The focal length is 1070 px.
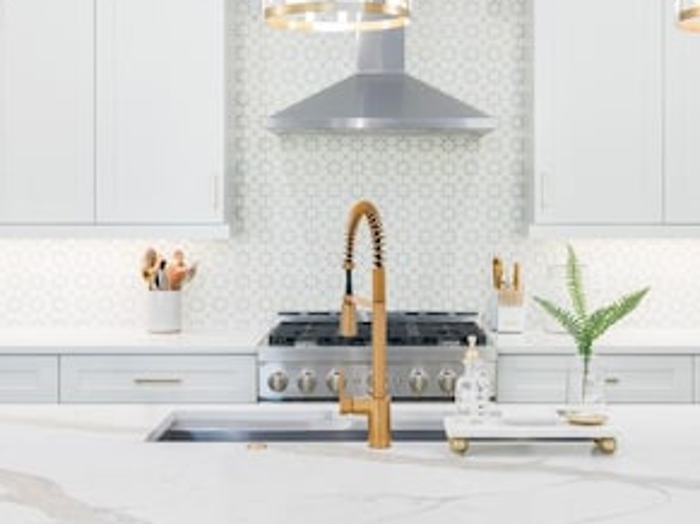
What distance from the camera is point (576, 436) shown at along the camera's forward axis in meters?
2.22

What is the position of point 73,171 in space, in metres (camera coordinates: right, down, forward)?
(-1.06, -0.35, 4.10)

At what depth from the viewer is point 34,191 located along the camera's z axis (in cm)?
411

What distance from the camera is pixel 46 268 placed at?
4509mm

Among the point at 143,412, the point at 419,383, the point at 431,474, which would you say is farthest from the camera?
the point at 419,383

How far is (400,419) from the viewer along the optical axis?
105 inches

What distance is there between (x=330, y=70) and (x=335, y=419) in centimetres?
213

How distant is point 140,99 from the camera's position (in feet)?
13.4

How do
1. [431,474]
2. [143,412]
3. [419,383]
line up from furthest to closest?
[419,383], [143,412], [431,474]

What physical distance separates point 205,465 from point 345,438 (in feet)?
1.66

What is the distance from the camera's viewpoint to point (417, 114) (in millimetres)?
3910

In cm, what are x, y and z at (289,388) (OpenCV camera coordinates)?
(-22, 45, 387)

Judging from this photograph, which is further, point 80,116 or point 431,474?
point 80,116

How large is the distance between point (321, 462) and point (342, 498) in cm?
29

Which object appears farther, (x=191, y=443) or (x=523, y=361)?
(x=523, y=361)

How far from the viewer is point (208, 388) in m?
3.94

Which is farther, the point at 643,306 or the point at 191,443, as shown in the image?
the point at 643,306

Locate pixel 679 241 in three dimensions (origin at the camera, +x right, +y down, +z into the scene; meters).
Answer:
(1.38, -0.09, 4.44)

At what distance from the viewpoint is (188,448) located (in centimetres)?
230

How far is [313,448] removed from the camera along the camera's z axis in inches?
90.8

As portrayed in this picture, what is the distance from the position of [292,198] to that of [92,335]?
0.98m

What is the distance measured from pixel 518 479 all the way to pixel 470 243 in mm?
2523

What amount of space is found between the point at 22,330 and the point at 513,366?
2.02 meters
